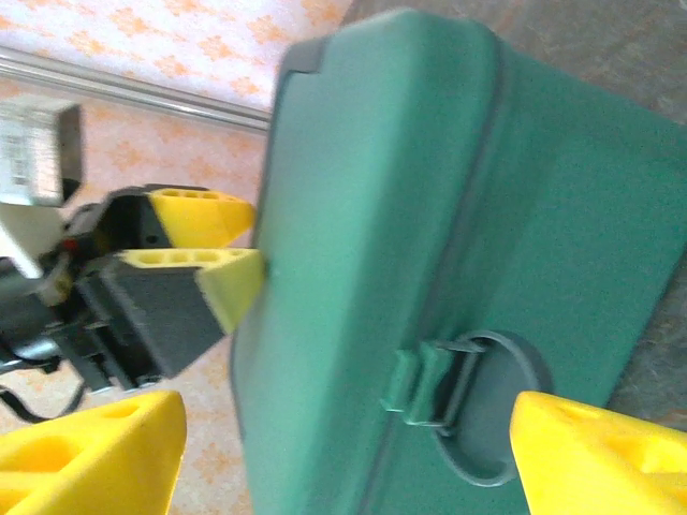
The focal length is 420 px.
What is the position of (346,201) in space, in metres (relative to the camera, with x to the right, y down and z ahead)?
(-0.001, -0.016, 0.130)

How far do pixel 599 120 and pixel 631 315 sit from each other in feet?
0.296

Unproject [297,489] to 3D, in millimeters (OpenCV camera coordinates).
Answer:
(-18, 83, 147)

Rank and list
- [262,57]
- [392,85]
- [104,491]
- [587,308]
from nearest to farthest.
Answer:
[104,491] < [392,85] < [587,308] < [262,57]

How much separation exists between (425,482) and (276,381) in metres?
0.071

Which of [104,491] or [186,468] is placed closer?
[104,491]

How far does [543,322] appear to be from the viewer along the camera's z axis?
15.4 cm

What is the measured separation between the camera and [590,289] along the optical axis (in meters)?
0.159

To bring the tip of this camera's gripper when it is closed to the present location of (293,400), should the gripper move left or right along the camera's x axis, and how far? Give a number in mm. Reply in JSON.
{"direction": "left", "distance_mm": 21}

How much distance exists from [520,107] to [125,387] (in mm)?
201

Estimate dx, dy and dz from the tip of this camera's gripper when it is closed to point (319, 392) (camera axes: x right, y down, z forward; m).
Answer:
(-0.010, 0.010, 0.044)

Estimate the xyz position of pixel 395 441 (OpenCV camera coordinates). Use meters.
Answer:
(0.017, 0.066, 0.146)

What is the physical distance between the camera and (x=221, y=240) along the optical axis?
27.2cm

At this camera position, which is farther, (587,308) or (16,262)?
(16,262)

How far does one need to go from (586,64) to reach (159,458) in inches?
10.60

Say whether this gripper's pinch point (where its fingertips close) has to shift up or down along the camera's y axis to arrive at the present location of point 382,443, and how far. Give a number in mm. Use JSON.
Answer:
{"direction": "down", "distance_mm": 31}

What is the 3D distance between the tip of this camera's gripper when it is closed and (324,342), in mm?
44

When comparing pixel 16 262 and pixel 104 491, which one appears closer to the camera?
pixel 104 491

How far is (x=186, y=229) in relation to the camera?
26.4 centimetres

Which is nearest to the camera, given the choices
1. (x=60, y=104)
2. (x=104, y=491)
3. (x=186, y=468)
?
(x=104, y=491)

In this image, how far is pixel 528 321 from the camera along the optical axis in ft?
0.494

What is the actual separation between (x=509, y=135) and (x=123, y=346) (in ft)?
0.588

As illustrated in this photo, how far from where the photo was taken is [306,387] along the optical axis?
0.146 metres

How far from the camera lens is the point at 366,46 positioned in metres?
0.127

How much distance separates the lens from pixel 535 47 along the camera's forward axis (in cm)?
26.7

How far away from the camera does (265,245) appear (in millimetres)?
216

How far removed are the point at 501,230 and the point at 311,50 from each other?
10.9 cm
